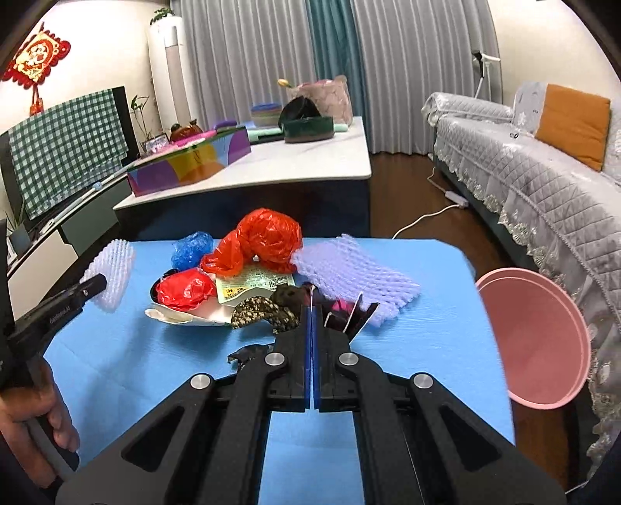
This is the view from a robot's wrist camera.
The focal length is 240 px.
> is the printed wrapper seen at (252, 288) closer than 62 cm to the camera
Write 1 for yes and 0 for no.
1
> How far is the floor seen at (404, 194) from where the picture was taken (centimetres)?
The photo places the floor seen at (404, 194) at a depth of 120.3 cm.
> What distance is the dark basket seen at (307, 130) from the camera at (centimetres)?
Measured from the camera, the dark basket seen at (307, 130) is 55.7 cm away.
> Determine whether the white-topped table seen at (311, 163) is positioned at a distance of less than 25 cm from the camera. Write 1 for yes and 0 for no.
0
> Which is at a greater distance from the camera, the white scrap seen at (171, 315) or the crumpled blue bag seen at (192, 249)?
Of the pair the white scrap seen at (171, 315) and the crumpled blue bag seen at (192, 249), the one farther out is the crumpled blue bag.
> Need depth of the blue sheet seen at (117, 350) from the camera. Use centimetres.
The blue sheet seen at (117, 350) is at a depth of 22.4 cm.
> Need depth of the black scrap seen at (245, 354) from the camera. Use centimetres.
The black scrap seen at (245, 354) sits 20.1 cm from the camera.
